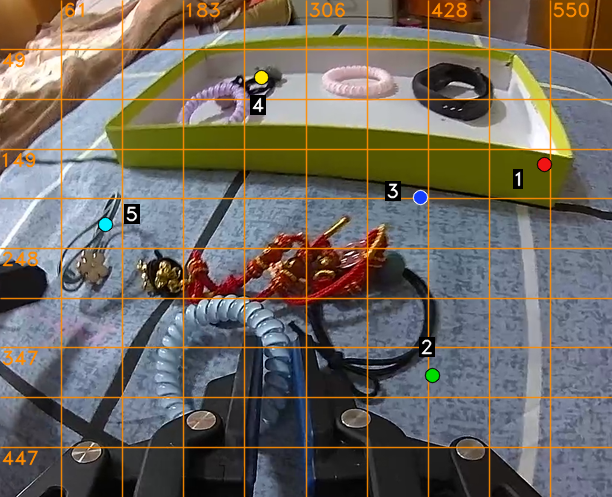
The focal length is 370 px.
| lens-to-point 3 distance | 18 cm |
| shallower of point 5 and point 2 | Point 2 |
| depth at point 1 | 15 cm |
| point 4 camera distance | 29 cm |
